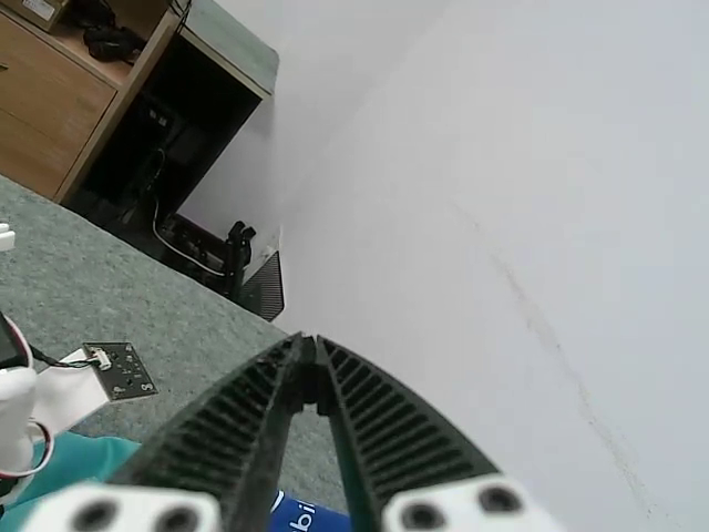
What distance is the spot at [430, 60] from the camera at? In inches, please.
Somewhere near 54.0 in.
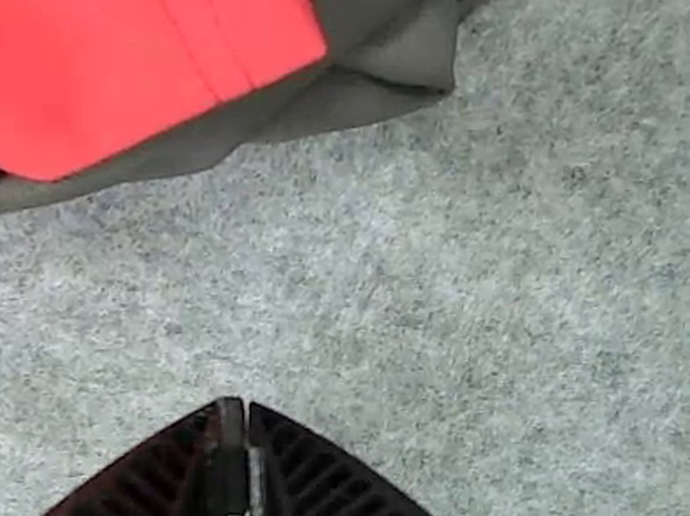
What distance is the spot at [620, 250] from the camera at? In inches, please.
Somewhere near 8.1 in.
